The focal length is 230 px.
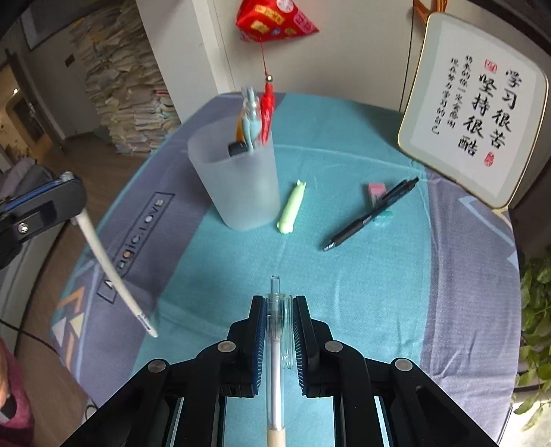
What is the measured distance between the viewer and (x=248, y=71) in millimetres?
602

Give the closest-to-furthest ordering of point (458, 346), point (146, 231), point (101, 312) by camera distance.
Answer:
point (458, 346) → point (101, 312) → point (146, 231)

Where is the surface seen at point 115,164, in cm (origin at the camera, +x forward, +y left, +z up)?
(133.9, 115.8, 45.4)

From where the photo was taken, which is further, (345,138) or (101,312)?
(345,138)

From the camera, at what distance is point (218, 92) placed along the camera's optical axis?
640mm

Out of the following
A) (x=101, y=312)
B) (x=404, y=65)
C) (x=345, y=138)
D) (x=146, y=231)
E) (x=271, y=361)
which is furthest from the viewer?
(x=404, y=65)

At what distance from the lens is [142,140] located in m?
1.17

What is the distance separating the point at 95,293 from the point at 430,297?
1.232 feet

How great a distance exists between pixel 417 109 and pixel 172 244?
35.5cm

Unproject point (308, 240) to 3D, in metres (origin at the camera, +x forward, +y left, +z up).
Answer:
(0.223, -0.032, -0.017)

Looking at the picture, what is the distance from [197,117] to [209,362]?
447mm

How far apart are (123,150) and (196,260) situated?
5.306ft

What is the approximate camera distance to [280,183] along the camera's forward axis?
27.1 centimetres

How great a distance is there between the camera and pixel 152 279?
0.714 feet

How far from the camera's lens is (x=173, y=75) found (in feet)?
2.03

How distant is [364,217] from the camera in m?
0.21

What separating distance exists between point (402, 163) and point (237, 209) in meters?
0.22

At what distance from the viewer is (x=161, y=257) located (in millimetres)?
232

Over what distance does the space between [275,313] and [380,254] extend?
0.450 feet

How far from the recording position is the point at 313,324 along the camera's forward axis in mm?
88

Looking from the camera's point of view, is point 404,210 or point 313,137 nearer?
point 404,210

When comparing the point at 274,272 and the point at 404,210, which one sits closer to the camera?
the point at 274,272

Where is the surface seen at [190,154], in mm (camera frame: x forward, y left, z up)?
(182, 72, 60)
